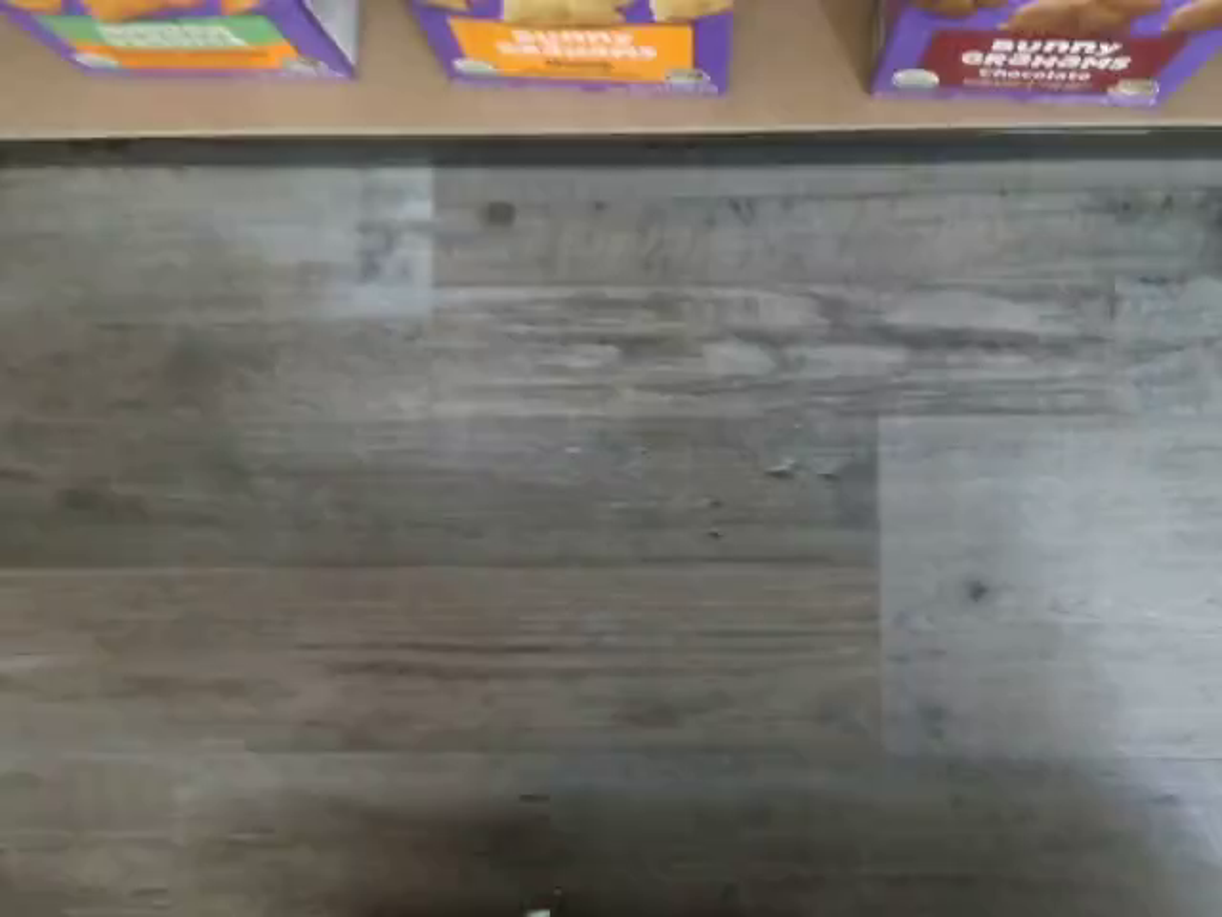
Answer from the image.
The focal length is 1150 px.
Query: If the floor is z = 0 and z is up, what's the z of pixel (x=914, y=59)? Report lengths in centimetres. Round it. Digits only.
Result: 12
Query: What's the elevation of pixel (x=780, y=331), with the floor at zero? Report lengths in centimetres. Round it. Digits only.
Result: 0
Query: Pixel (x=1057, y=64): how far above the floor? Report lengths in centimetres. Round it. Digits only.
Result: 12
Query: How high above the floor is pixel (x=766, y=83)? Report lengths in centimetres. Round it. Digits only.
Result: 7
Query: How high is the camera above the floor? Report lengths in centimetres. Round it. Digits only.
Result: 63
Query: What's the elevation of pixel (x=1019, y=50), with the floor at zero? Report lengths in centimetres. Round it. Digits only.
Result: 13
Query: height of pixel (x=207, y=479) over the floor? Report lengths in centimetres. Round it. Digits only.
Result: 0
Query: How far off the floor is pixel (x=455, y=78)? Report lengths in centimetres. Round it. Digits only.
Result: 8
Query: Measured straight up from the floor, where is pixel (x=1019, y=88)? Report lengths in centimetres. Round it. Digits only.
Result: 9
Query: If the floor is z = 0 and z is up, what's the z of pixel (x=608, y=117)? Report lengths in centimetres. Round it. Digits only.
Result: 7
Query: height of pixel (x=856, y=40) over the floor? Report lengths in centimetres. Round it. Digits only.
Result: 7
